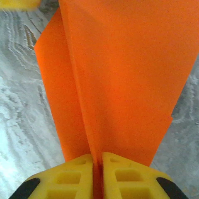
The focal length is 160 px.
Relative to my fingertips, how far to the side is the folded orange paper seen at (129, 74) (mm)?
20 mm to the right
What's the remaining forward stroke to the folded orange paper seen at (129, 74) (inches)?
Approx. 1.2 in
